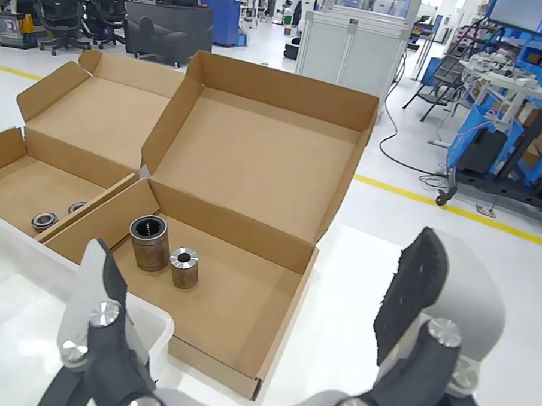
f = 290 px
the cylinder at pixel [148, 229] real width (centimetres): 5
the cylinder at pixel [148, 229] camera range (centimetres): 42
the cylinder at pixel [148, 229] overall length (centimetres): 8
